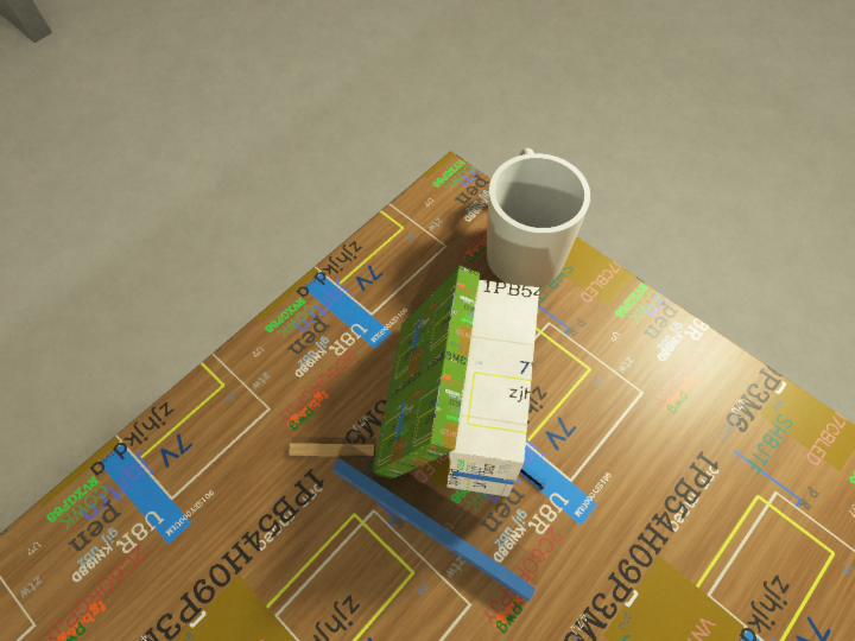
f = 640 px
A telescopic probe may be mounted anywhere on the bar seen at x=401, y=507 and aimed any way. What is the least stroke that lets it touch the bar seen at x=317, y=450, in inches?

about 0.2 inches

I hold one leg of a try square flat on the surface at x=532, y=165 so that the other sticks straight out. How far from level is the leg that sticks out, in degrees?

about 2°

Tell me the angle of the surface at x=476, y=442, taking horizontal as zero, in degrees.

about 0°

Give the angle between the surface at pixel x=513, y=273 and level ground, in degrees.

about 87°

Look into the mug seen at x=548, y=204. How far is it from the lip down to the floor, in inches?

about 3.2 inches

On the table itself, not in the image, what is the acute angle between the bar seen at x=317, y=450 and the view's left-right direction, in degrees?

about 1°

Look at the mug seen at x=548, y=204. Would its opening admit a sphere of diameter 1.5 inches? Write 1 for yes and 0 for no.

1

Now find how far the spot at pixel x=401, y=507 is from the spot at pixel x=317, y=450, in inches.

about 3.1 inches

